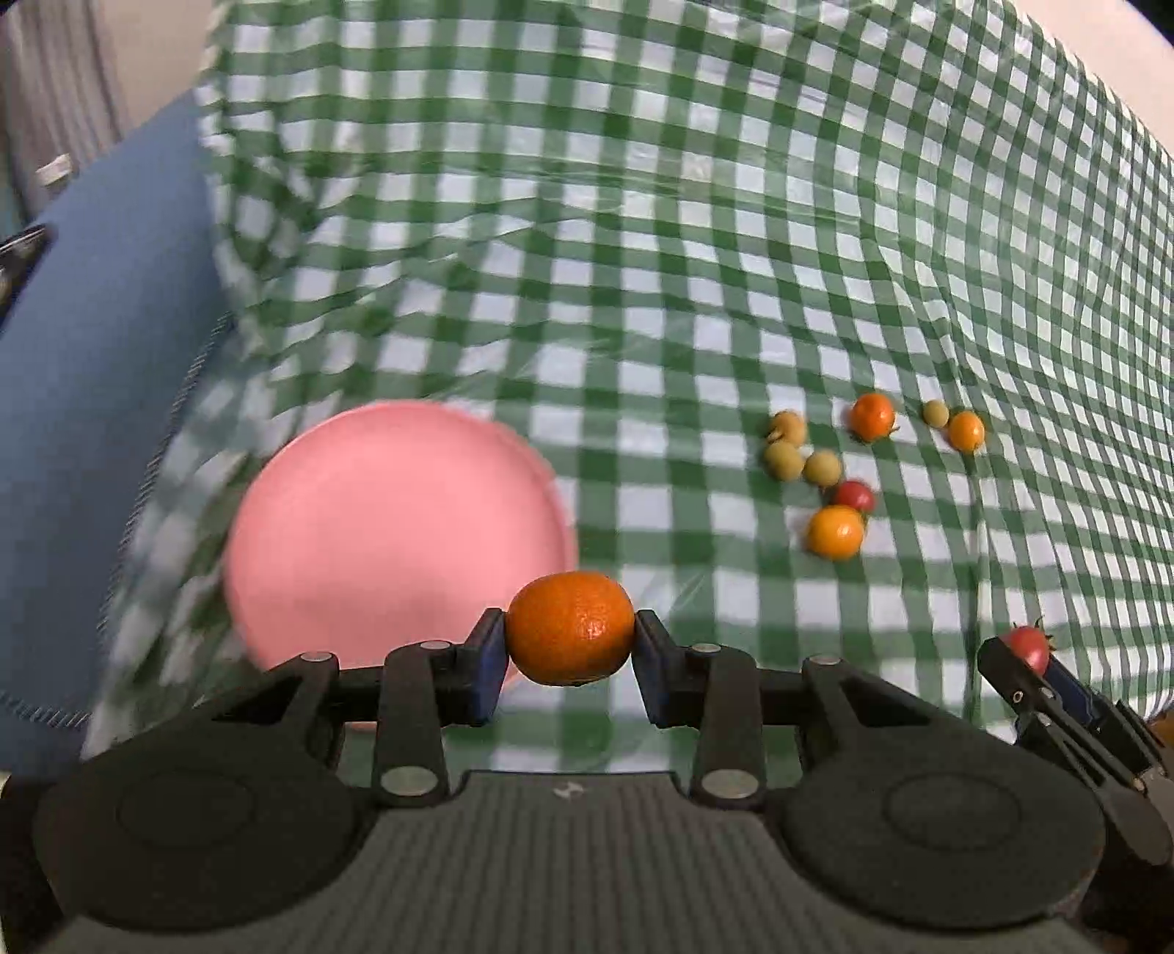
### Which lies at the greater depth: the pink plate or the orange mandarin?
the pink plate

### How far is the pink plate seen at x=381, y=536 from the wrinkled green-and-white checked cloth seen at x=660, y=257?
roughly 0.357 m

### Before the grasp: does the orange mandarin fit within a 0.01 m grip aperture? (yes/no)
no

